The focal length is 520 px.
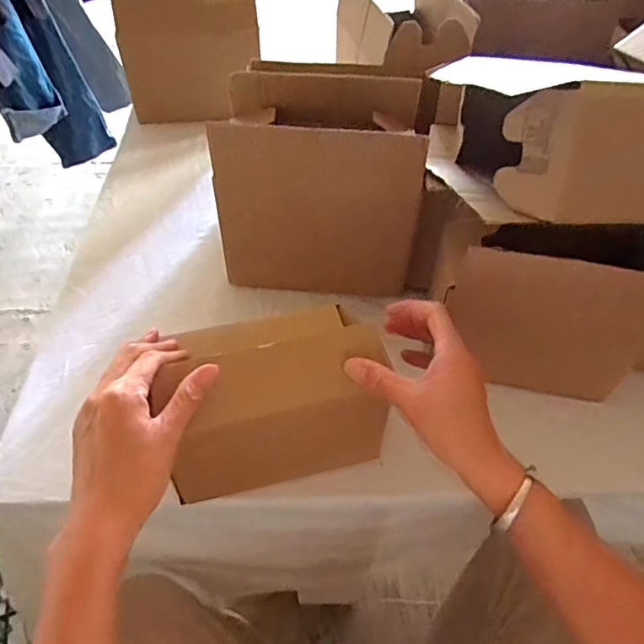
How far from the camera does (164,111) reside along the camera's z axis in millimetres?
901

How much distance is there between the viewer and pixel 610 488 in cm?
54.8

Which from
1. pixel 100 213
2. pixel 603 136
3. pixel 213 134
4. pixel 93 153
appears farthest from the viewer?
pixel 93 153

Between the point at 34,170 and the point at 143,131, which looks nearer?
the point at 143,131

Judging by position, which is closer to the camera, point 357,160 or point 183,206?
point 357,160

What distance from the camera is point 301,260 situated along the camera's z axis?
0.638 m

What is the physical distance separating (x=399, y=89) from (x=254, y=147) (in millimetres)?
193

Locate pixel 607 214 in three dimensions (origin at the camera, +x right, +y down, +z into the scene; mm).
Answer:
(239, -90, 432)

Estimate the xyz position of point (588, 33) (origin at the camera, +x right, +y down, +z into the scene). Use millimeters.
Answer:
(382, -413, 737)

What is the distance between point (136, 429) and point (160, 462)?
0.094 feet

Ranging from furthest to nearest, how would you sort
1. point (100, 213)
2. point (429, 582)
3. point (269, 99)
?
1. point (429, 582)
2. point (100, 213)
3. point (269, 99)

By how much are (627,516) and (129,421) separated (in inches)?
34.10

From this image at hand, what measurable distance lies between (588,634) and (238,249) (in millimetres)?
495

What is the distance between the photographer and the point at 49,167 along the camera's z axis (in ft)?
7.085

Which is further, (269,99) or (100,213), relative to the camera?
(100,213)

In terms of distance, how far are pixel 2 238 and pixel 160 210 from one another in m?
1.403

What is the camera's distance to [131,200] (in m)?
0.796

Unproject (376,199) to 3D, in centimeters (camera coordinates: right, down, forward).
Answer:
(6.0, -13.5, 56.6)

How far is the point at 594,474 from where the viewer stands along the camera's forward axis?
21.89 inches

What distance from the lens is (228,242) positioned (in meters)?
0.618

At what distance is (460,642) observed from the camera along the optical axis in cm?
79.0

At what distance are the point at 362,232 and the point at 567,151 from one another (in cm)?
24.6

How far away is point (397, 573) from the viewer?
1.092 meters
